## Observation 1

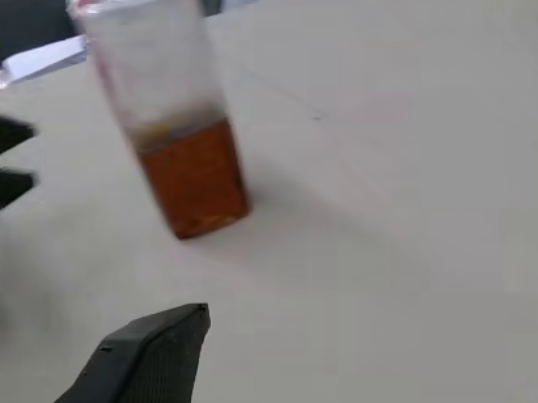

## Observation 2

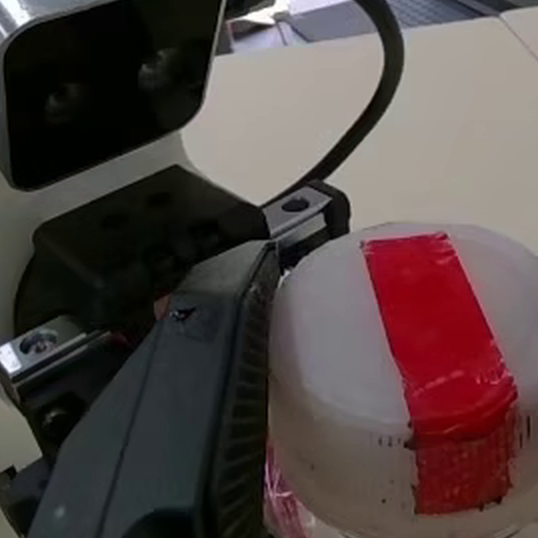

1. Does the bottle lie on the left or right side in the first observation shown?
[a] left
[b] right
[a] left
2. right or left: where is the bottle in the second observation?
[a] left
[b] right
[b] right
